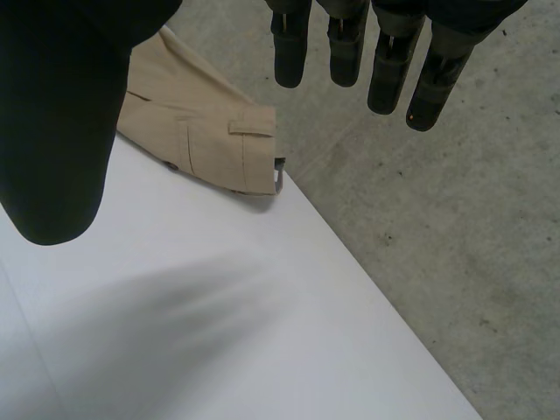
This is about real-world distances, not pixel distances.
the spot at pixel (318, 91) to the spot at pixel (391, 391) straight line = 53 centimetres
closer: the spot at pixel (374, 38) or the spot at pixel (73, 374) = the spot at pixel (73, 374)
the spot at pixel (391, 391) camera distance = 43 centimetres
